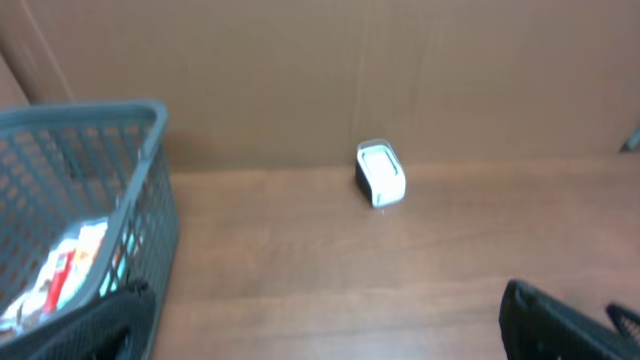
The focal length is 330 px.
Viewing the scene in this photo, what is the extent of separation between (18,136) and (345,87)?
2.058 ft

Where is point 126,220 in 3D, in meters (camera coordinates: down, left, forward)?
(0.048, 0.229, 0.386)

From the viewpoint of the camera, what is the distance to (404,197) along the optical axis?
79.4 cm

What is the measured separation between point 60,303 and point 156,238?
18.9 cm

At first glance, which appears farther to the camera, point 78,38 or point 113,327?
point 78,38

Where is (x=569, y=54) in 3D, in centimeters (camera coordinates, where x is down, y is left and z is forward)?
(-28.7, -57.4, 74.2)

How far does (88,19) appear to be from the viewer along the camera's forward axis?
644mm

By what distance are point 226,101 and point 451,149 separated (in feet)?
1.989

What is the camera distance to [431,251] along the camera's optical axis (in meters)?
0.674

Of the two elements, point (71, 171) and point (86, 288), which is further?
point (71, 171)

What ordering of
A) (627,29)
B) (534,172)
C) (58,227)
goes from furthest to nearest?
(534,172)
(627,29)
(58,227)

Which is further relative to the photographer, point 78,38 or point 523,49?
point 523,49

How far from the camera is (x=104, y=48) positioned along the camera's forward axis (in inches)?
26.78

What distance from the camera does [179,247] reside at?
67.0 cm

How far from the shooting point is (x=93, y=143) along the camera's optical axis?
60.6cm

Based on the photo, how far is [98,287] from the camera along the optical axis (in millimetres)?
310

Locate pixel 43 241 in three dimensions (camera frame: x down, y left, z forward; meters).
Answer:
(0.114, 0.514, 0.605)

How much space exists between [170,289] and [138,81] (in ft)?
1.510

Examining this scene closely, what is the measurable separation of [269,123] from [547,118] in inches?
28.65

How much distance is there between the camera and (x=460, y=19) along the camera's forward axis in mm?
675

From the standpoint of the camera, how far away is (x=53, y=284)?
1.795 ft

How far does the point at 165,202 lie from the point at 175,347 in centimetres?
24.2

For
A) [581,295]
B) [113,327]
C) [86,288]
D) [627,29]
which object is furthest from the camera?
[627,29]
